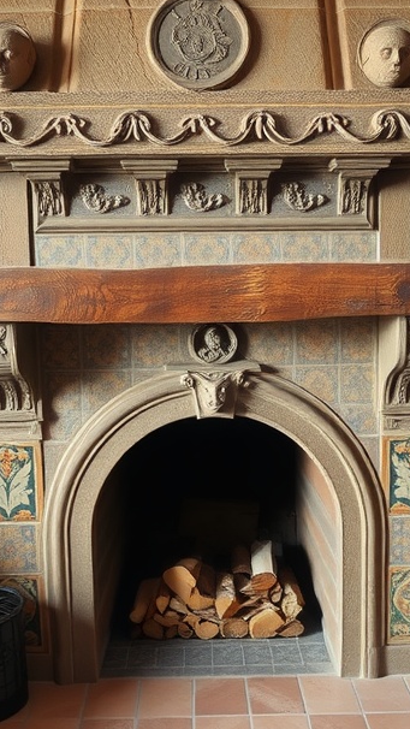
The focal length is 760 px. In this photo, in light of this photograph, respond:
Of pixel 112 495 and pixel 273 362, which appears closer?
pixel 273 362

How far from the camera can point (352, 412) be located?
8.68 feet

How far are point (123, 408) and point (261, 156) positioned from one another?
954mm

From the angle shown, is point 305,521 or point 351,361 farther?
point 305,521

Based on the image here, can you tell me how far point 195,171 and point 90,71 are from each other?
465 mm

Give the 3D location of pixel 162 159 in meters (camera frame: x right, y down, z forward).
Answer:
(-0.13, -0.64, 2.36)

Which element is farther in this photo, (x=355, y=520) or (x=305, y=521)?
(x=305, y=521)

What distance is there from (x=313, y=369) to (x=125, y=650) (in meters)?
1.32

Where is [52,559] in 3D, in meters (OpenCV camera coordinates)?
(-0.54, 0.69, 2.67)

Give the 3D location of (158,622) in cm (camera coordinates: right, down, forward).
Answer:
(-18, 101, 299)

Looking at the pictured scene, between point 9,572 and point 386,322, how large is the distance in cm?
159

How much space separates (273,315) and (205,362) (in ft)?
1.16

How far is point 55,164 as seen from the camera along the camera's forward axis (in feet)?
7.76

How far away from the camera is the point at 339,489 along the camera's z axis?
104 inches

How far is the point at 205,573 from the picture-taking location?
3102 mm

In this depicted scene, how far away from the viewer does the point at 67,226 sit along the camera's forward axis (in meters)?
2.48

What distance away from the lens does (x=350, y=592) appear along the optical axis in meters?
2.68

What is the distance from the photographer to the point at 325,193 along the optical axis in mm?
2495

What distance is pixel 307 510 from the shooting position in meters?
3.29

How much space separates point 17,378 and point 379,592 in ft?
4.78

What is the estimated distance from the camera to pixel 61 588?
268cm
